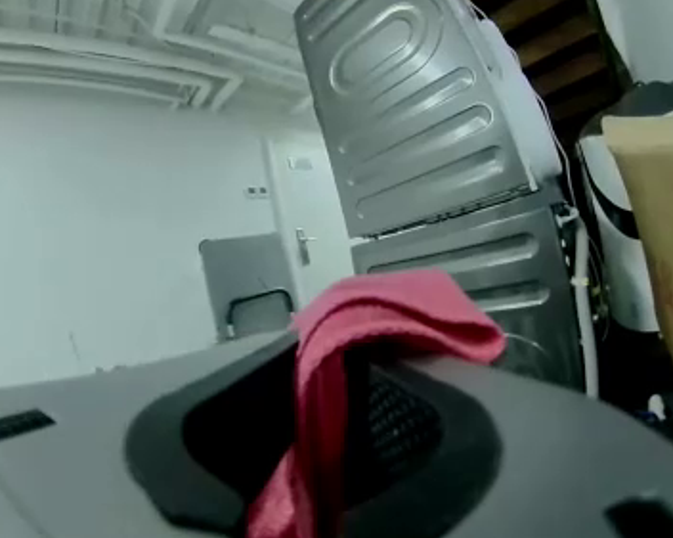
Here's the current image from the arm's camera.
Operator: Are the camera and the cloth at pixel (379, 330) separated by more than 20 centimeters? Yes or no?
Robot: No.
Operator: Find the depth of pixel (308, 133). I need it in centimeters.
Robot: About 279.6 centimeters.
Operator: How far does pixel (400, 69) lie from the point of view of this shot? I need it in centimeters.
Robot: About 56.9 centimeters.
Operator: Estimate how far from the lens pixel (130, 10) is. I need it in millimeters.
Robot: About 1085 millimeters.
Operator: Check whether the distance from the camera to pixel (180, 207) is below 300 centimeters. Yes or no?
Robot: Yes.
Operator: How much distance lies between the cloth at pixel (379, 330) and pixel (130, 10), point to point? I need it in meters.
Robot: About 2.283 meters.
